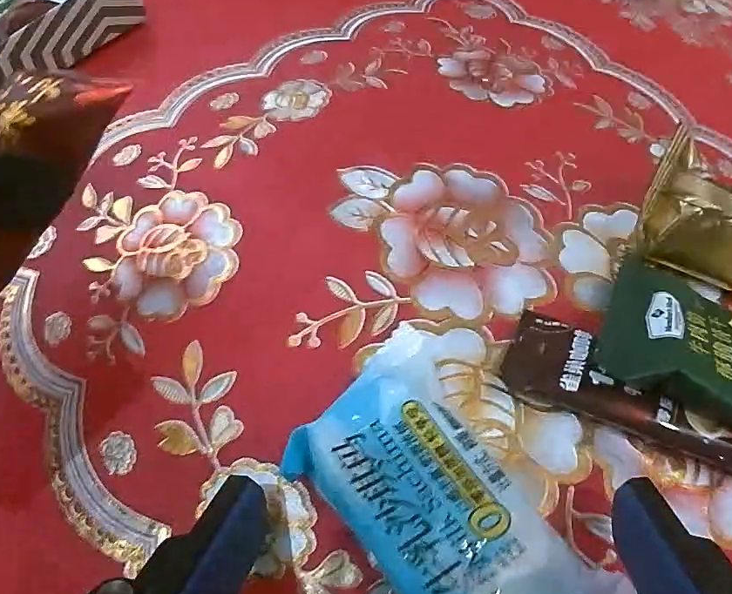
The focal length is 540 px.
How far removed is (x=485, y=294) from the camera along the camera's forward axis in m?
0.15

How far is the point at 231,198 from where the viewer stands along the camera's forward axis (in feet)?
0.57

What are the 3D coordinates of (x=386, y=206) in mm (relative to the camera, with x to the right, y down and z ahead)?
(6, -29, 170)

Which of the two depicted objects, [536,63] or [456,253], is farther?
[536,63]

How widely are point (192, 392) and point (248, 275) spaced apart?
39 mm

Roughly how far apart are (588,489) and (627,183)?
4.46 inches

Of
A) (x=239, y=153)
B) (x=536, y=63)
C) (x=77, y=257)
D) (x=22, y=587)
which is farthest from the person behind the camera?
(x=536, y=63)

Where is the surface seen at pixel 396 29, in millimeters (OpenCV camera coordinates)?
(11, -128, 233)

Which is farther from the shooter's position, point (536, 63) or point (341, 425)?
point (536, 63)

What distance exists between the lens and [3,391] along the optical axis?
0.14 meters

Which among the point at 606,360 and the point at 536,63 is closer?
the point at 606,360

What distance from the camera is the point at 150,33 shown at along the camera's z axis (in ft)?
0.82

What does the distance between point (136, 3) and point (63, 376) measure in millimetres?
210

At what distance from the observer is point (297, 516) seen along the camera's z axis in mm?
120

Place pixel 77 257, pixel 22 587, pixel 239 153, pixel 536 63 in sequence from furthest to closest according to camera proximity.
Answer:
pixel 536 63 → pixel 239 153 → pixel 77 257 → pixel 22 587

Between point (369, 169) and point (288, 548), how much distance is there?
12.2 centimetres

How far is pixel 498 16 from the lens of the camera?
0.24m

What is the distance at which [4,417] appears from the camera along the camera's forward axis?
0.14 m

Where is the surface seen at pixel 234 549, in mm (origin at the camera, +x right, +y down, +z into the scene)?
(-26, 47, 93)

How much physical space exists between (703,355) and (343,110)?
15.2 centimetres

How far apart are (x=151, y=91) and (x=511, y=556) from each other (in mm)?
227

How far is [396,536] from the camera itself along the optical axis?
9.9 centimetres

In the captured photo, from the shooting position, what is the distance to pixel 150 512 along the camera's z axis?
121mm
